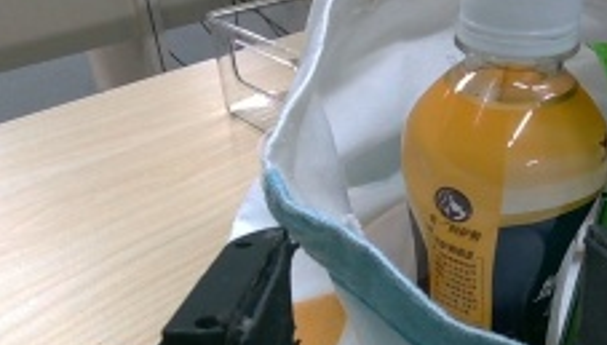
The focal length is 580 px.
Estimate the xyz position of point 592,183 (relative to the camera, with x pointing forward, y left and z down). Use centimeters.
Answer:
(14.8, -7.8, 0.3)

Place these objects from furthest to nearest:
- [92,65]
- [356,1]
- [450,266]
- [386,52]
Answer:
1. [92,65]
2. [386,52]
3. [356,1]
4. [450,266]

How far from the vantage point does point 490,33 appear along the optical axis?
0.472 feet

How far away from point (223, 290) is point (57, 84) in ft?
5.473

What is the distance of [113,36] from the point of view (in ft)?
5.381

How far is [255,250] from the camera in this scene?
0.092 m

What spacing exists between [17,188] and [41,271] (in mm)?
101

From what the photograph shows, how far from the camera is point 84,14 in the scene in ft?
5.162

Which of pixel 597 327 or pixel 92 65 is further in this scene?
pixel 92 65

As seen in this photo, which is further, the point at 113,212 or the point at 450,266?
the point at 113,212

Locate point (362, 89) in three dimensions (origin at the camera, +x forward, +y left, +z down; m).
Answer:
(0.261, -0.027, -0.036)

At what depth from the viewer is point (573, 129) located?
14.5 centimetres

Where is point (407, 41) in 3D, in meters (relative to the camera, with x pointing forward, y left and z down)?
(0.273, -0.049, -0.061)

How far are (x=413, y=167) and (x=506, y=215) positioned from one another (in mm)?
32

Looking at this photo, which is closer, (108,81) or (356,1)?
(356,1)

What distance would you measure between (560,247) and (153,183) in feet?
0.973

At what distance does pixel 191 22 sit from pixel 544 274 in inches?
65.91

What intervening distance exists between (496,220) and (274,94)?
1.146ft

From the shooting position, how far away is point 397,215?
0.266 m

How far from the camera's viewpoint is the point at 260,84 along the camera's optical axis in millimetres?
468

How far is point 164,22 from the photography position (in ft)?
5.544

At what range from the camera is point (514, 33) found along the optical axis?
0.141 m

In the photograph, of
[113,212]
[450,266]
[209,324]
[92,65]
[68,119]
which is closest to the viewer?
[209,324]
